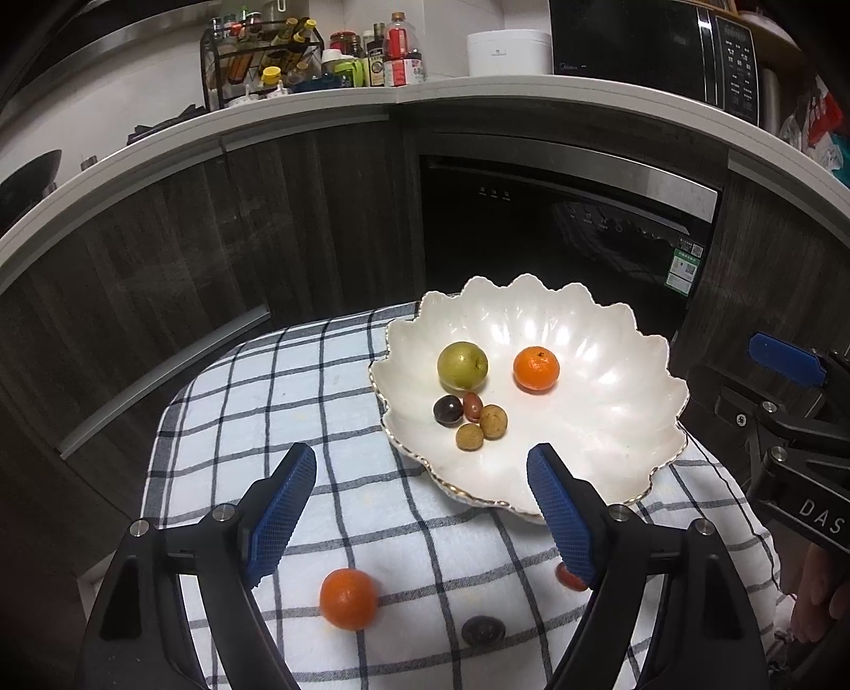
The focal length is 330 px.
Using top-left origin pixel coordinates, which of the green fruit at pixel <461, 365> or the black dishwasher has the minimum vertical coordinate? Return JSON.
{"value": "the black dishwasher"}
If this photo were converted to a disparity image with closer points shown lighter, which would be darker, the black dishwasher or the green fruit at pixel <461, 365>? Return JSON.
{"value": "the black dishwasher"}
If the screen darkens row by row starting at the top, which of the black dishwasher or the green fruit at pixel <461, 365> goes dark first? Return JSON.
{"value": "the black dishwasher"}
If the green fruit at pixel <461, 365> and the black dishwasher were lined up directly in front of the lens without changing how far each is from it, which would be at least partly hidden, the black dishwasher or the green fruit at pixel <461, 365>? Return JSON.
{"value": "the black dishwasher"}
